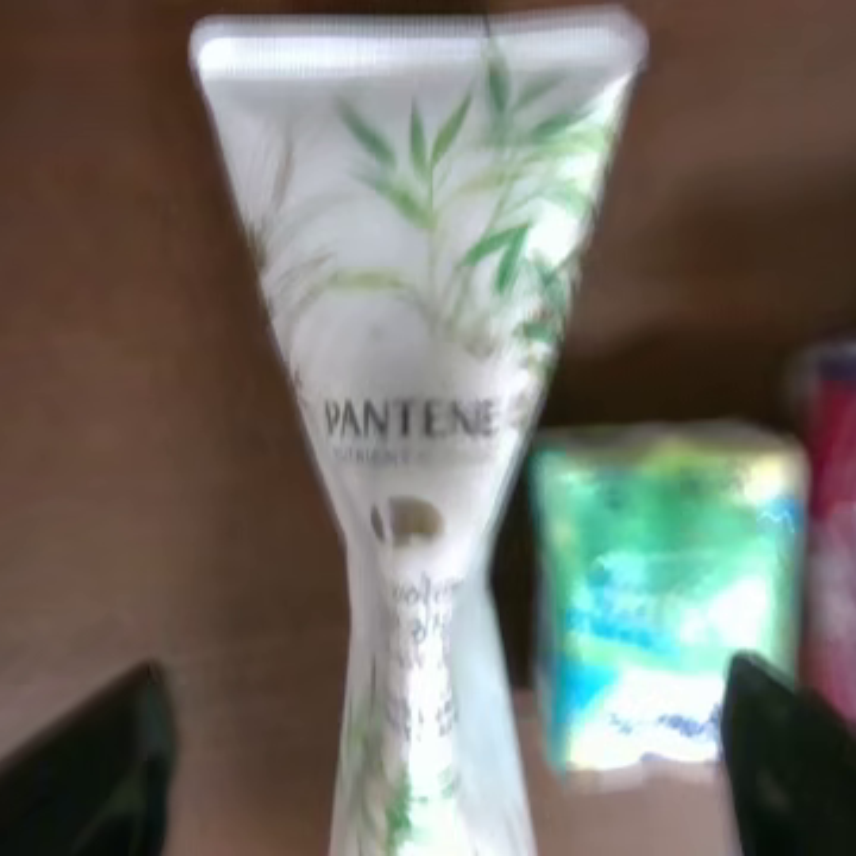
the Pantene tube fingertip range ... 9.0 centimeters
